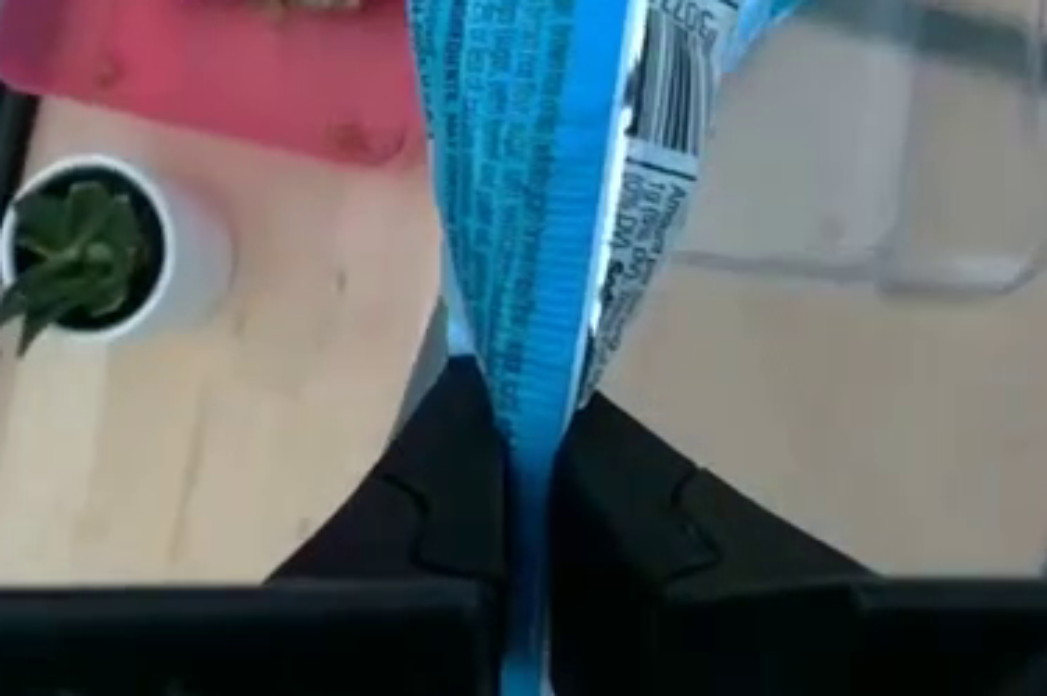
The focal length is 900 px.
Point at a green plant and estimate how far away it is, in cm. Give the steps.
Pixel: (79, 232)
Opposite edges: (32, 193), (85, 319)
Apparent size = sqrt((85 - 32)**2 + (319 - 193)**2) = 137 px
Real size ~ 5.4 cm
Distance = focal length * real size / apparent size = 900 * 5.4 / 137 = 35.5 cm
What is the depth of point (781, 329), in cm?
37.6
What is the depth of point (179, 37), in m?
0.42
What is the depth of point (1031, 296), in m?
0.36
